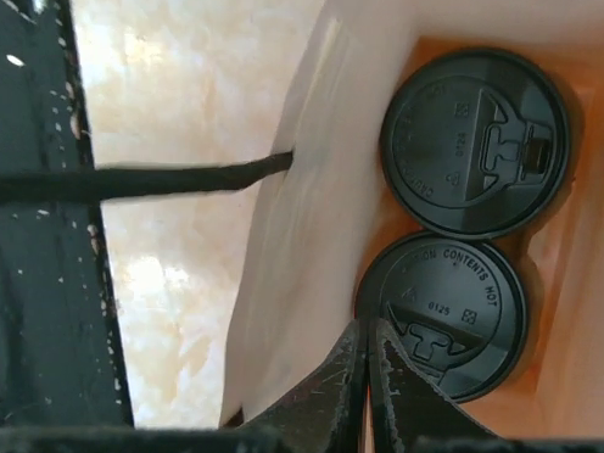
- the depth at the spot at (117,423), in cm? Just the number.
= 35.0
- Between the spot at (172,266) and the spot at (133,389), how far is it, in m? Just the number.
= 0.085
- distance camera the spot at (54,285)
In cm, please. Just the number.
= 32.2
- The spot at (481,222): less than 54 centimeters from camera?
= Yes.
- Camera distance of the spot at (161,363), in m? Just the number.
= 0.353
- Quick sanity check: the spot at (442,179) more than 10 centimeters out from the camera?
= Yes.
